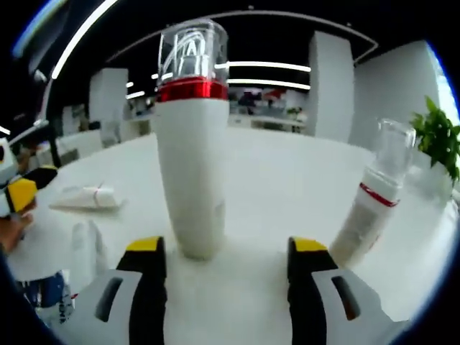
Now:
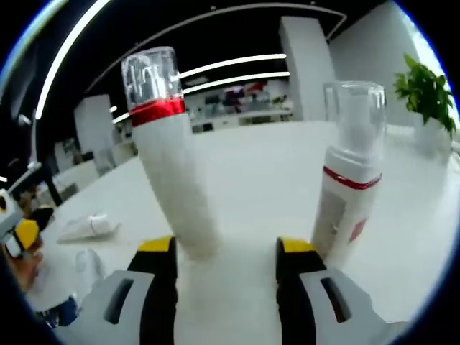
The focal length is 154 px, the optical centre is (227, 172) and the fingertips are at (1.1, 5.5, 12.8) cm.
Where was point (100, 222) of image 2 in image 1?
[105, 194]
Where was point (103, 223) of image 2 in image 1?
[108, 196]
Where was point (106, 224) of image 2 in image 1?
[111, 198]
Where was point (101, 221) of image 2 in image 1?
[106, 193]
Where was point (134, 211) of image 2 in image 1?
[143, 190]
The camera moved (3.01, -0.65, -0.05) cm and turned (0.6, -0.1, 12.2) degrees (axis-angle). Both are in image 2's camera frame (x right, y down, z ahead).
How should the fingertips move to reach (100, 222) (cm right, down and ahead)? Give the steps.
Same point in image 1: (105, 194)
Lens distortion: too large to triangulate
Depth by eye ≈ 14.7 cm
Right of the camera ≈ -17.3 cm
Down from the camera ≈ 6.8 cm
From the fingertips = (right, down, depth) − fingertips = (-17.3, 6.8, 14.7) − (1.1, 5.5, 12.8) = (-18.4, 1.3, 1.9) cm
Between the fingers? no
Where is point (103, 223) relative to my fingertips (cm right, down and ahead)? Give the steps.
Same point in image 1: (108, 196)
Lens distortion: too large to triangulate
Depth by eye ≈ 14.9 cm
Right of the camera ≈ -17.0 cm
Down from the camera ≈ 6.9 cm
From the fingertips = (right, down, depth) − fingertips = (-17.0, 6.9, 14.9) − (1.1, 5.5, 12.8) = (-18.1, 1.4, 2.1) cm
Between the fingers? no
